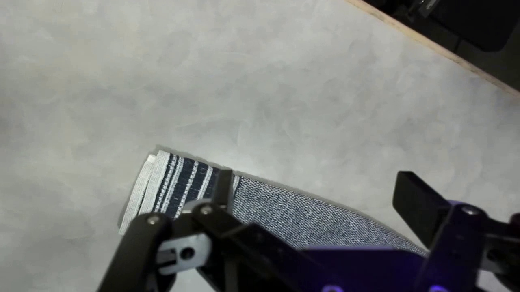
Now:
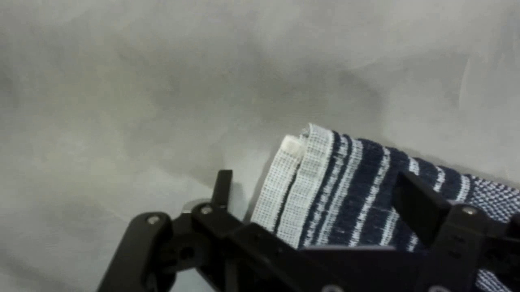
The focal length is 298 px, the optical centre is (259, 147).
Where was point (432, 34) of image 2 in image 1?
[221, 112]
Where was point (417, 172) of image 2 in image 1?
[210, 174]
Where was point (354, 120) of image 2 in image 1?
[184, 148]
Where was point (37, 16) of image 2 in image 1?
[33, 99]
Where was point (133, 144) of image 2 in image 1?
[76, 154]
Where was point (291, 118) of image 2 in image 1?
[153, 146]
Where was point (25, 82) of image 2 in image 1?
[26, 126]
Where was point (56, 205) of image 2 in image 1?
[38, 179]
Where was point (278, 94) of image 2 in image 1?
[146, 135]
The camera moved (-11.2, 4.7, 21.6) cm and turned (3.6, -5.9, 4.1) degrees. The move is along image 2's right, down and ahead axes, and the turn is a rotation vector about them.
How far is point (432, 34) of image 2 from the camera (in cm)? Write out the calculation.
Same point in image 1: (221, 112)
Lens distortion: small
Corrected for the turn = (221, 112) rotated by (-3.6, 5.9, -4.1) degrees = (250, 133)
Shift in x = 250 - 432 = -182 px
Pixels from centre = 250 - 259 = -9 px
Depth = (focal length * move right - pixels from centre * move ahead) / shift = (298 * (-11.2) - (-9) * 21.6) / (-182) = (-3337.6 - (-194.4)) / (-182) = -3143.2 / (-182) = 17.3 cm
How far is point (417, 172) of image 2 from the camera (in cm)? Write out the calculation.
Same point in image 1: (210, 174)
Lens distortion: small
Corrected for the turn = (210, 174) rotated by (-3.6, 5.9, -4.1) degrees = (244, 195)
Shift in x = 244 - 417 = -173 px
Pixels from centre = 244 - 259 = -15 px
Depth = (focal length * move right - pixels from centre * move ahead) / shift = (298 * (-11.2) - (-15) * 21.6) / (-173) = (-3337.6 - (-324)) / (-173) = -3013.6 / (-173) = 17.4 cm
